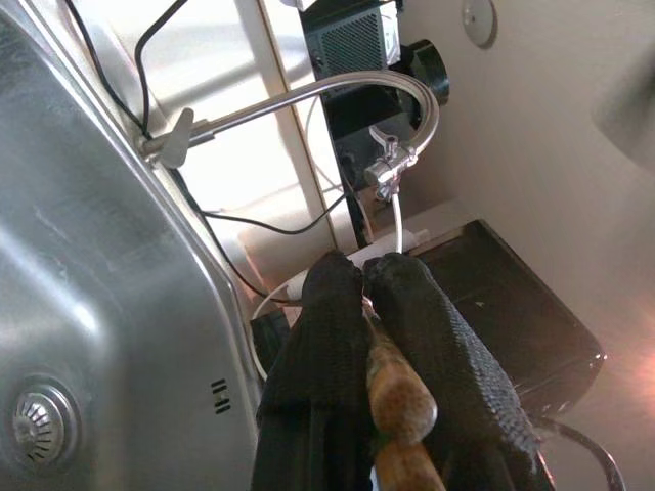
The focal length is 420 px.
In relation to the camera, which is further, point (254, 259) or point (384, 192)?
point (254, 259)

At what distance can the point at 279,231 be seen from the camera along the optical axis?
0.73m

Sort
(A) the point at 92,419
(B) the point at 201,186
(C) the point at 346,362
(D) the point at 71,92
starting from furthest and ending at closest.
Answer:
(B) the point at 201,186, (A) the point at 92,419, (D) the point at 71,92, (C) the point at 346,362

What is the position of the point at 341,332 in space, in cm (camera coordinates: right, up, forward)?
(0.2, -1.4, 6.6)

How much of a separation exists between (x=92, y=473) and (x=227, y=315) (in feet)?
0.76

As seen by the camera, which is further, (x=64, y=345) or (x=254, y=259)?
(x=254, y=259)

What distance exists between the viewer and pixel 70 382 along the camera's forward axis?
48.0 cm

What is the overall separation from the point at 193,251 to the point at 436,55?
0.55 m

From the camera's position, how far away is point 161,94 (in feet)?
1.66

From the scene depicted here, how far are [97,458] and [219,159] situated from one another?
1.314 feet

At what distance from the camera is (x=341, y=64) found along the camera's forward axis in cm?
63.9

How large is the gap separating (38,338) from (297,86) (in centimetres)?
42.3

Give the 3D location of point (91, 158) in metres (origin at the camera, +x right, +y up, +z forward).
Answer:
(-0.242, 0.089, 0.416)

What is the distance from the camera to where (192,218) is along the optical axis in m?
0.60

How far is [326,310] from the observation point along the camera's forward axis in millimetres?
70

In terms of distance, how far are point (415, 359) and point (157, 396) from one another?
21.37 inches

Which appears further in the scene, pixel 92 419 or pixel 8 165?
pixel 92 419

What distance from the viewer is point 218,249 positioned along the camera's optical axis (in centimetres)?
68.2

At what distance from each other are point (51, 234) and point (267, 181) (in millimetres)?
300

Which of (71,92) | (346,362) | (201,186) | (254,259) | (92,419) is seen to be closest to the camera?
(346,362)

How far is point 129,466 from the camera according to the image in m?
0.47

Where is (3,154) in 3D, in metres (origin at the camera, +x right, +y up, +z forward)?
(-0.301, 0.084, 0.379)

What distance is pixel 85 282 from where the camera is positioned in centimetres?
51.3
